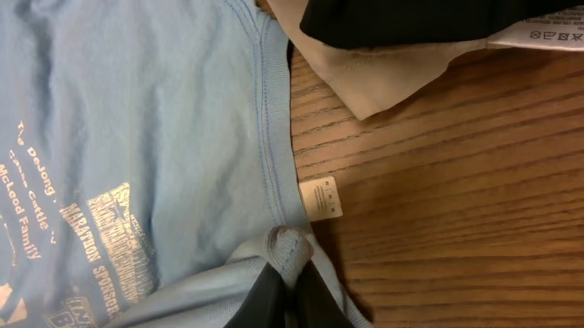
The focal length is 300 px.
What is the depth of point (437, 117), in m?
0.173
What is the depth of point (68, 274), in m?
0.245
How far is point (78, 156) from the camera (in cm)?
23.8
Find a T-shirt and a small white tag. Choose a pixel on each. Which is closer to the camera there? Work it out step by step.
T-shirt: pixel (149, 174), depth: about 22.2 cm
Small white tag: pixel (321, 200), depth: about 19.2 cm
Compare the depths: 19.2 < 22.2
Closer: small white tag
